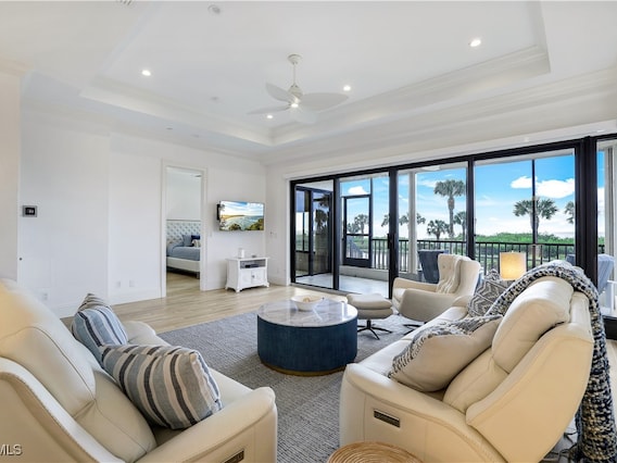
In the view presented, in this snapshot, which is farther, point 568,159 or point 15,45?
point 568,159

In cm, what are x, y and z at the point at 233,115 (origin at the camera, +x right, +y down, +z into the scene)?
(-127, -193, 524)

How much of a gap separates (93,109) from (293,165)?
3.60 metres

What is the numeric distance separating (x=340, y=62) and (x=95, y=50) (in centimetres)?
249

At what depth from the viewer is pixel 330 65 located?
3.68 metres

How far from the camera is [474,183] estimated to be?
15.3 ft

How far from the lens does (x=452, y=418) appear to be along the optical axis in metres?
1.25

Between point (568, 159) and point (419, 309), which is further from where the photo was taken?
point (568, 159)

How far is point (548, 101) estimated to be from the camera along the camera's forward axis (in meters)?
3.85

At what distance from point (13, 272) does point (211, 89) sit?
10.1 ft

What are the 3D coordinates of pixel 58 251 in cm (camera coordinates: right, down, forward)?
(-349, 28, 424)

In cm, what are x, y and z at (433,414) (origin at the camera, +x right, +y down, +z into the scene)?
(49, 72, 127)

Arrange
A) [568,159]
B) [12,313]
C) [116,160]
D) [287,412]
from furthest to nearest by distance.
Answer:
1. [116,160]
2. [568,159]
3. [287,412]
4. [12,313]

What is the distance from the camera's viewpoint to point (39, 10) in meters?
2.38

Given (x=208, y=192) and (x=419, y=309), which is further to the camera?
(x=208, y=192)

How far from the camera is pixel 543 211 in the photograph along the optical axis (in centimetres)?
422

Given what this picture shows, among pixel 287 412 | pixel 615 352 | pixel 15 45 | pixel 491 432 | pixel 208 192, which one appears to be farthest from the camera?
pixel 208 192

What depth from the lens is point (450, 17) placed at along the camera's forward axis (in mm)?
2876

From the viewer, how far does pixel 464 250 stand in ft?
15.9

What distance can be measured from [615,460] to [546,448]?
968 millimetres

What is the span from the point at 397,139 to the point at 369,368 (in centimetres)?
422

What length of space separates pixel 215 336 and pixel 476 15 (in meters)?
4.07

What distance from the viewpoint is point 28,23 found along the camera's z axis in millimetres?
2509
